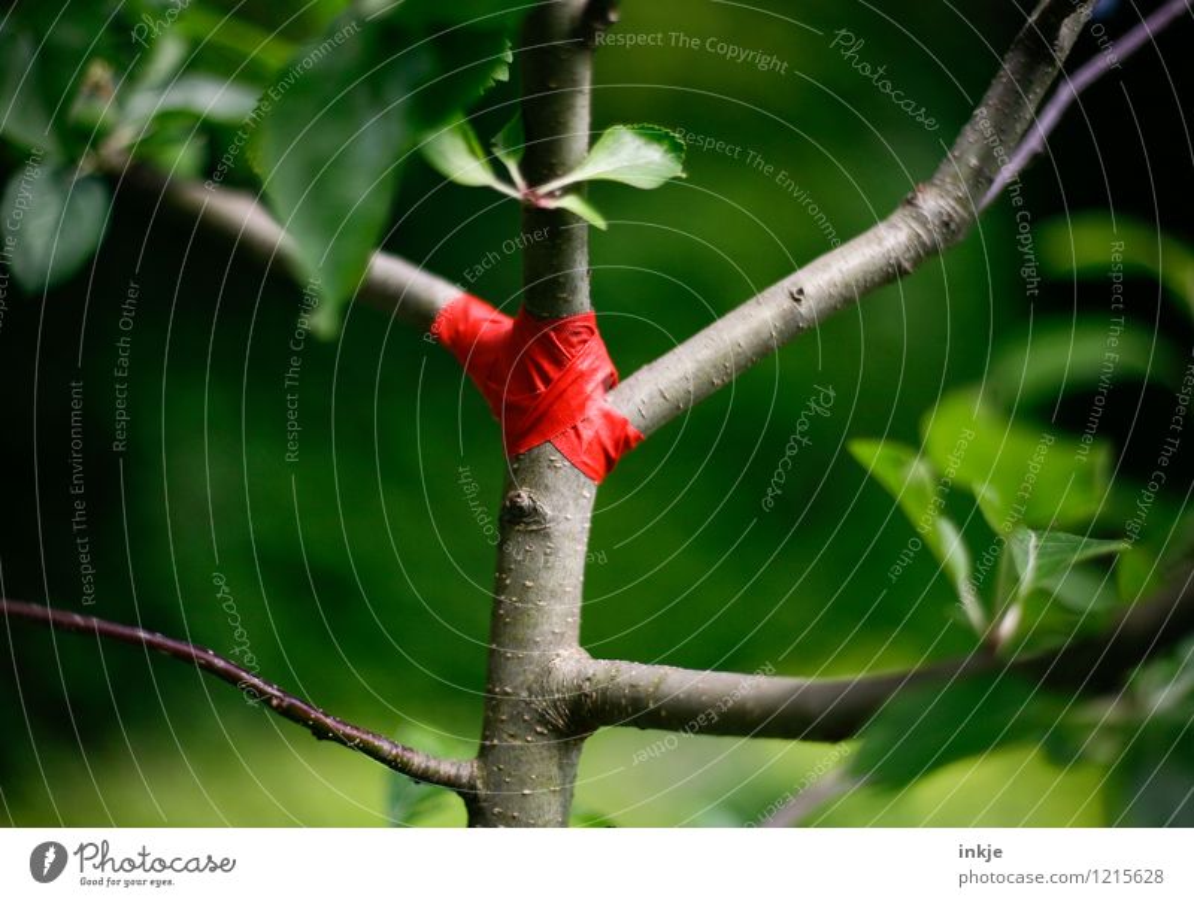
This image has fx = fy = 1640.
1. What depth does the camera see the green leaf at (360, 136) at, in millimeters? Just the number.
377
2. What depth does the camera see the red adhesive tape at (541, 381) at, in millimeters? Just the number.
499
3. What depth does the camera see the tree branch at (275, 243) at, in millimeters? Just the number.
577
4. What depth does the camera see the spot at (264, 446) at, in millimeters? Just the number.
767
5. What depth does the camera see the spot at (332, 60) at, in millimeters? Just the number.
382
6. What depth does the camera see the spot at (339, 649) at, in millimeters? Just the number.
765
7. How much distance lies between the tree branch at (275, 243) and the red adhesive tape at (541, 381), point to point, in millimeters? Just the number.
134
